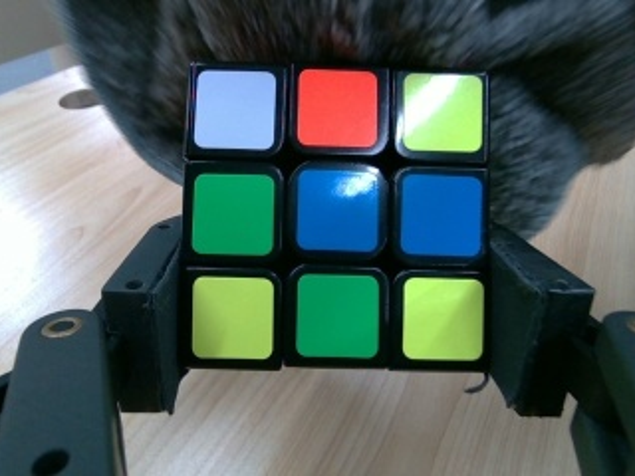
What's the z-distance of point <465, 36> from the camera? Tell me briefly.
About 10.3 cm.
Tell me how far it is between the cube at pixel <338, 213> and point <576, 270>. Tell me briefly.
Estimated: 21.6 cm.
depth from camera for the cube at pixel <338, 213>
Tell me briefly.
Estimated at 8.8 cm.
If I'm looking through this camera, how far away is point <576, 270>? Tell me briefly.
About 25.1 cm.
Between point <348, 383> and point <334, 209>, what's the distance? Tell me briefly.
About 12.5 cm apart.
